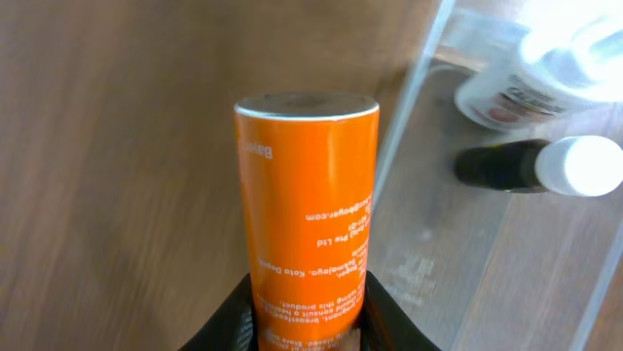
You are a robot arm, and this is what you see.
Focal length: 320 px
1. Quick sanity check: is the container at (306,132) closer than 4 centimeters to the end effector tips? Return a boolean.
False
